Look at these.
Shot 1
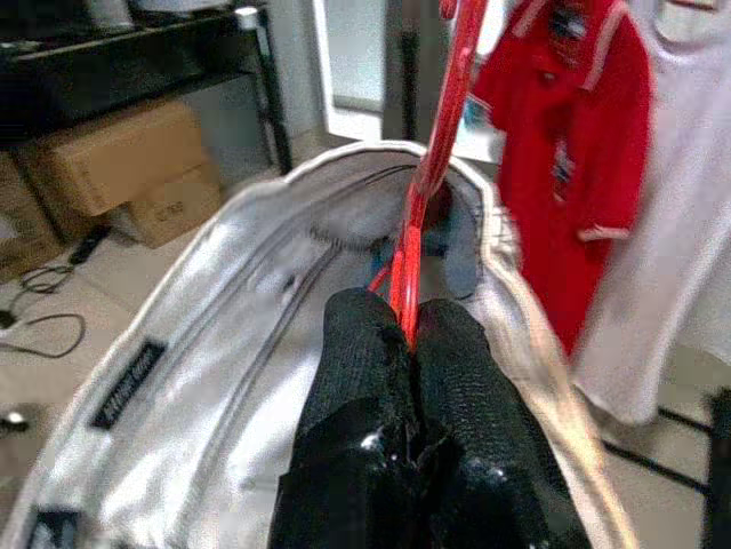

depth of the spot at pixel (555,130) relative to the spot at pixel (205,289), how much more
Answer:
48.9 cm
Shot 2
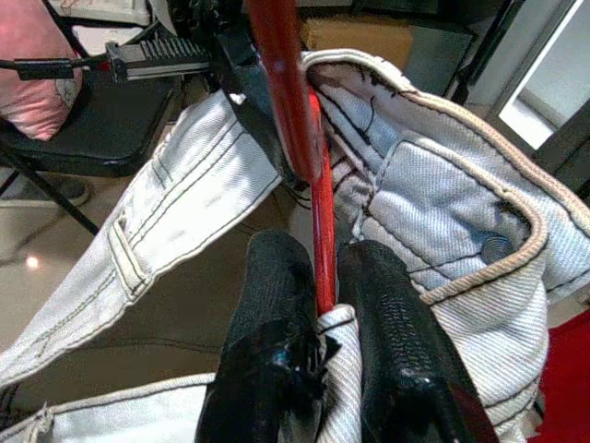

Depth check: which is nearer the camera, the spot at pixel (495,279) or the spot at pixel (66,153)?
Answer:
the spot at pixel (495,279)
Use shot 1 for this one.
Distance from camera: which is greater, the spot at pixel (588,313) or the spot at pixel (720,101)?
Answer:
the spot at pixel (588,313)
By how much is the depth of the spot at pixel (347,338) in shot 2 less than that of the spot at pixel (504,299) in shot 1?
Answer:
4.5 cm
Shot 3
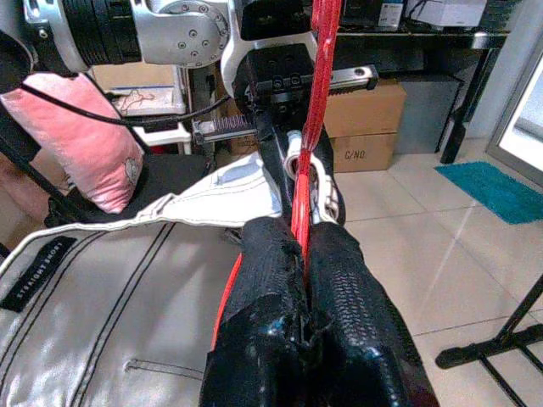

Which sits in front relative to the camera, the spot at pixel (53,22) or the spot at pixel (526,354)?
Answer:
the spot at pixel (53,22)
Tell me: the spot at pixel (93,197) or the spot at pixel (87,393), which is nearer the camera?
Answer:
the spot at pixel (87,393)
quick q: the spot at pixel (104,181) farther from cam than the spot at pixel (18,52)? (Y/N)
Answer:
Y
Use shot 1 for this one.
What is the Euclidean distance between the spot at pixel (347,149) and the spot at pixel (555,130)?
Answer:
61.5 cm
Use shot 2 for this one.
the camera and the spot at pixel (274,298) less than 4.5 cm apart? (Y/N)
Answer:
N
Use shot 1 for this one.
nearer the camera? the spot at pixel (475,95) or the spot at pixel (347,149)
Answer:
the spot at pixel (347,149)
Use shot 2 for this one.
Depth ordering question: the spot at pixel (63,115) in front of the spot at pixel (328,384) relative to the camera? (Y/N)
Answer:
N
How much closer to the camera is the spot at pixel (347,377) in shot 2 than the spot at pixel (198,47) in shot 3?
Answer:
18.9 cm
